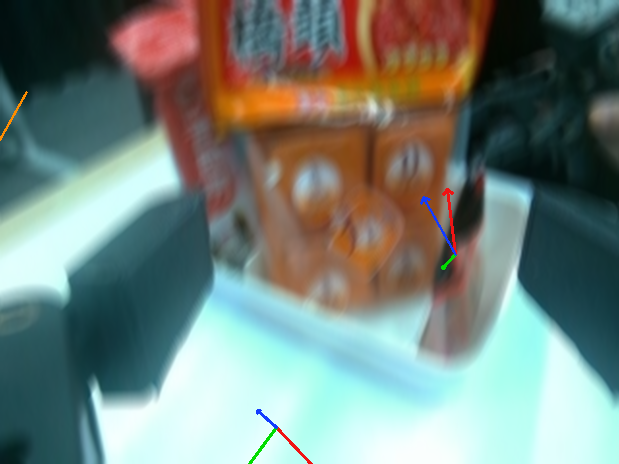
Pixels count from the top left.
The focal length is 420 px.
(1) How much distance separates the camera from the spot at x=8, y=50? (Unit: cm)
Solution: 196.1
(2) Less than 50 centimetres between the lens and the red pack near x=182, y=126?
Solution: Yes
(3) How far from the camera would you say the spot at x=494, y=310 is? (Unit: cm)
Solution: 25.0
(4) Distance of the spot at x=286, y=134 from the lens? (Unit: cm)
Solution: 24.9
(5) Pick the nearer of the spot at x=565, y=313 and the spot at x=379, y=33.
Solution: spot at x=565, y=313
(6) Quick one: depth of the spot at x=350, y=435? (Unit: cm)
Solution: 26.3
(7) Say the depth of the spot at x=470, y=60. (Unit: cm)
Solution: 26.9
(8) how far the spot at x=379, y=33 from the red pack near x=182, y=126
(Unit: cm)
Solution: 12.9
